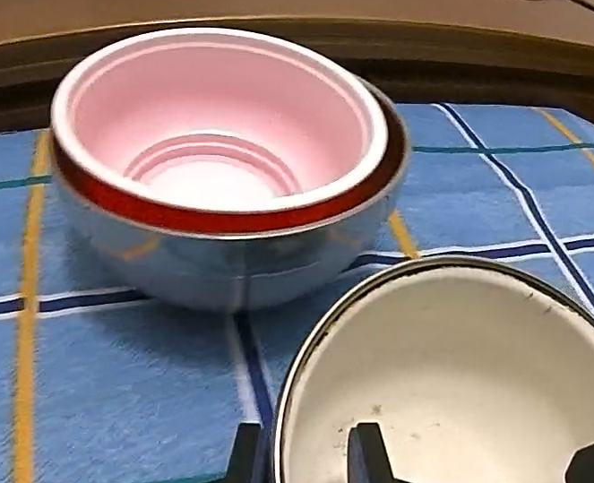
<question>What depth does the camera see pixel (x=249, y=26) at, in cm? Number only.</question>
<answer>30.1</answer>
<question>How much extra depth does pixel (x=580, y=143) have over pixel (x=470, y=178), in cm? Number only.</question>
<answer>4.6</answer>
<question>Now determine: pixel (x=407, y=27) or pixel (x=12, y=266), which is farther from the camera?</question>
<answer>pixel (x=407, y=27)</answer>
<question>Compare the depth of pixel (x=22, y=400) and pixel (x=23, y=45). Which is farther?</question>
<answer>pixel (x=23, y=45)</answer>
<question>dist pixel (x=12, y=266) to pixel (x=22, y=400), in cm? Number only.</question>
<answer>6.4</answer>
<question>How far is pixel (x=470, y=178) to pixel (x=23, y=45), in cm? Number only.</question>
<answer>25.4</answer>
